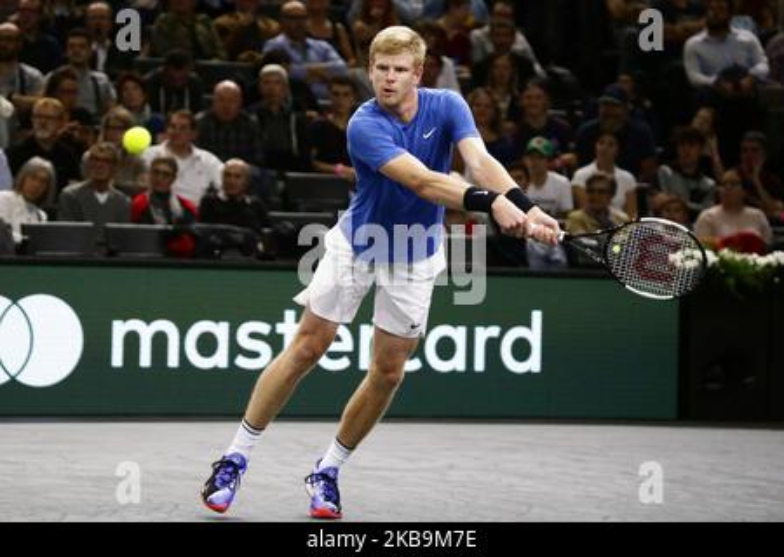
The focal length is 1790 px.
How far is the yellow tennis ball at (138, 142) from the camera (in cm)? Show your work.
Endpoints: (121, 140), (152, 140)
Actual span ≈ 23.5 cm
Span in pixels = 152 − 121 = 31 px
Distance = focal length × actual span ÷ span in pixels = 1790 × 23.5 ÷ 31 = 1356.9 cm
